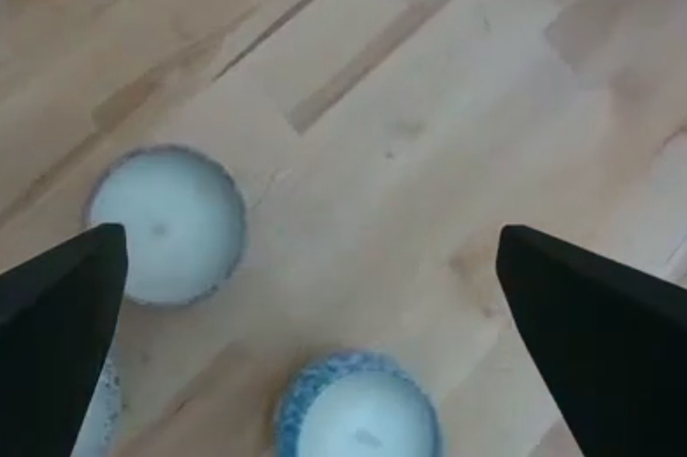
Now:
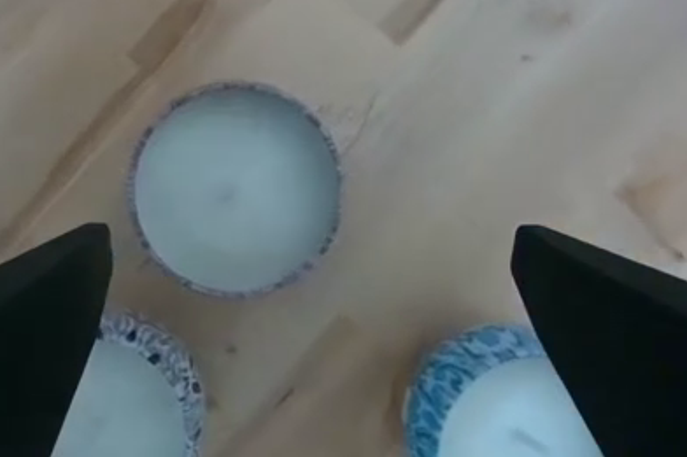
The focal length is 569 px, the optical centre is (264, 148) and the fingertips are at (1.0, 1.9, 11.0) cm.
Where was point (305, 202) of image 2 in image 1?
[217, 239]
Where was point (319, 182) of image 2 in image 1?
[230, 226]
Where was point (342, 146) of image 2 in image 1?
[250, 203]
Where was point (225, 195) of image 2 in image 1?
[158, 228]
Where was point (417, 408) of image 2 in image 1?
[286, 410]
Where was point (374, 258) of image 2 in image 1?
[267, 294]
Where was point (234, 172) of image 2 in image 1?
[167, 211]
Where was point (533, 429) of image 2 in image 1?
[375, 430]
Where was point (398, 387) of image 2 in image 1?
[274, 398]
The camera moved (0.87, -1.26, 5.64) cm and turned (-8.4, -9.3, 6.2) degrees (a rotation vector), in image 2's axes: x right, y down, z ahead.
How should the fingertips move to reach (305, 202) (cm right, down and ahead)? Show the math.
Match in image 1: (217, 239)
Lens distortion: small
Without the rotation = (217, 239) rotated by (8.4, 9.3, -6.2) degrees = (315, 154)
Shift in y = 154 - 202 = -48 px
Pixels from centre = 154 - 148 = 6 px
Depth = (focal length × move down - pixels from centre × move ahead) / shift = (569 × (-1.26) - 6 × 5.64) / (-48) = (-716.94 - 33.84) / (-48) = -750.78 / (-48) = 15.6 cm
Right of the camera = (x - centre x) × depth / focal length = (305 - 264) × 15.6 / 569 = 1.1 cm
Down from the camera = (y - centre y) × depth / focal length = (202 - 148) × 15.6 / 569 = 1.5 cm
From the fingertips = (right, down, depth) - fingertips = (1.1, 1.5, 15.6) - (1.0, 1.9, 11.0) = (0.1, -0.4, 4.6) cm
Would the fingertips close on that exact spot? no
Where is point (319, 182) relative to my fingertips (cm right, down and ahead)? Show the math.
Match in image 1: (230, 226)
Lens distortion: small
Without the rotation = (230, 226) rotated by (8.4, 9.3, -6.2) degrees = (327, 140)
Shift in y = 140 - 182 = -42 px
Pixels from centre = 140 - 148 = -8 px
Depth = (focal length × move down - pixels from centre × move ahead) / shift = (569 × (-1.26) - (-8) × 5.64) / (-42) = (-716.94 - (-45.12)) / (-42) = -671.82 / (-42) = 16.0 cm
Right of the camera = (x - centre x) × depth / focal length = (319 - 264) × 16.0 / 569 = 1.5 cm
Down from the camera = (y - centre y) × depth / focal length = (182 - 148) × 16.0 / 569 = 1.0 cm
From the fingertips = (right, down, depth) - fingertips = (1.5, 1.0, 16.0) - (1.0, 1.9, 11.0) = (0.5, -0.9, 5.0) cm
Would the fingertips close on that exact spot? no
